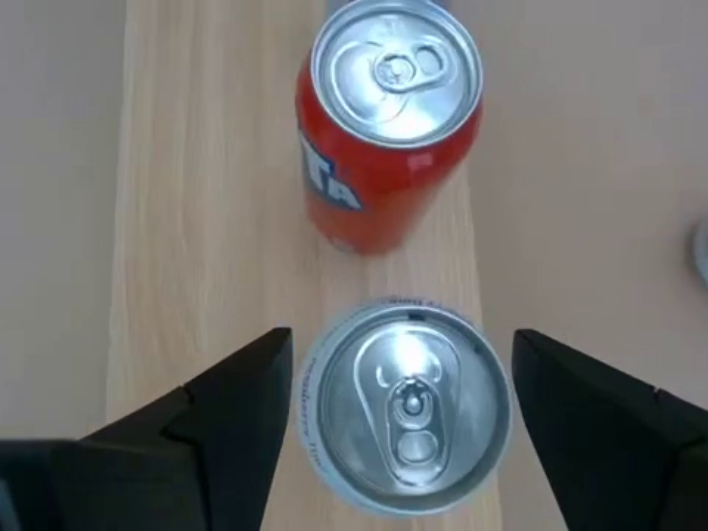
Operator: Where do I need to move, side to side and up and down, to be pointing at the red can at <388, 93>?
Robot: 0.1 inches to the left / 2.1 inches up
